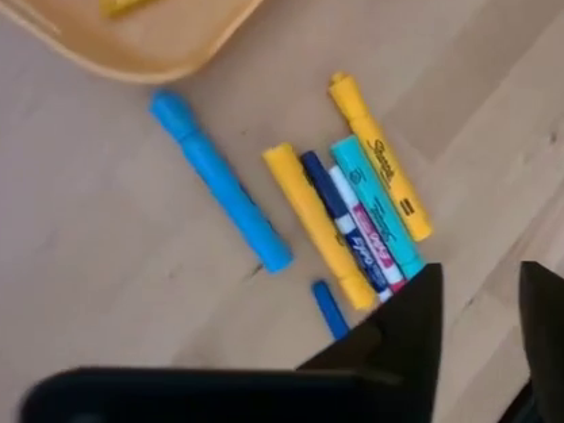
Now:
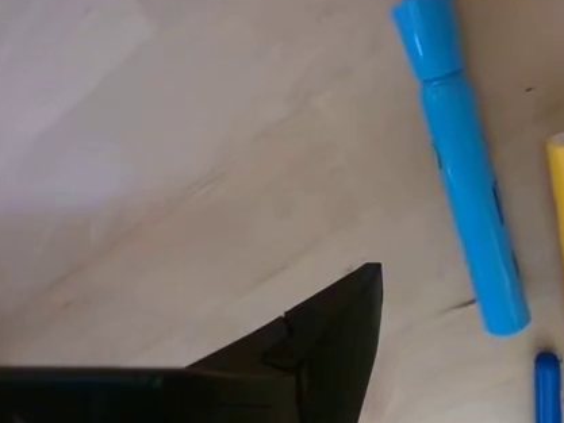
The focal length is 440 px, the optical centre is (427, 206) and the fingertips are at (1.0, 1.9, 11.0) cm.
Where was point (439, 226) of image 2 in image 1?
[221, 224]
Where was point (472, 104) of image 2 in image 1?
[212, 145]
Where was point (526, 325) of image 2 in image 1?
[293, 259]
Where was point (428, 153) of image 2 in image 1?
[198, 182]
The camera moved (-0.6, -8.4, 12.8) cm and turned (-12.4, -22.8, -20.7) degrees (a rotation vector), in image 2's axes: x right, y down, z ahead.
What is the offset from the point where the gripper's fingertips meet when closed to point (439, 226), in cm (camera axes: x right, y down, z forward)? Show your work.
Match in image 1: (221, 224)
Lens distortion: small
Corrected for the turn = (221, 224) rotated by (12.4, 22.8, 20.7) degrees = (427, 92)
Shift in y = 92 − 226 = -134 px
Pixels from centre = 92 − 206 = -114 px
Depth = (focal length × move down − pixels from centre × move ahead) / shift = (440 × (-8.4) − (-114) × 12.8) / (-134) = (-3696 − (-1459.2)) / (-134) = -2236.8 / (-134) = 16.7 cm
Right of the camera = (x − centre x) × depth / focal length = (439 − 427) × 16.7 / 440 = 0.5 cm
Down from the camera = (y − centre y) × depth / focal length = (226 − 206) × 16.7 / 440 = 0.8 cm
Offset = (right, down, depth) − fingertips = (0.5, 0.8, 16.7) − (1.0, 1.9, 11.0) = (-0.5, -1.1, 5.7) cm
Between the fingers? no
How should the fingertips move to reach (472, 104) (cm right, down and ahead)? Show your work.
Match in image 1: (212, 145)
Lens distortion: small
Corrected for the turn = (212, 145) rotated by (12.4, 22.8, 20.7) degrees = (442, 14)
Shift in y = 14 − 104 = -90 px
Pixels from centre = 14 − 206 = -192 px
Depth = (focal length × move down − pixels from centre × move ahead) / shift = (440 × (-8.4) − (-192) × 12.8) / (-90) = (-3696 − (-2457.6)) / (-90) = -1238.4 / (-90) = 13.8 cm
Right of the camera = (x − centre x) × depth / focal length = (472 − 427) × 13.8 / 440 = 1.4 cm
Down from the camera = (y − centre y) × depth / focal length = (104 − 206) × 13.8 / 440 = -3.2 cm
Offset = (right, down, depth) − fingertips = (1.4, -3.2, 13.8) − (1.0, 1.9, 11.0) = (0.4, -5.1, 2.8) cm
Between the fingers? no
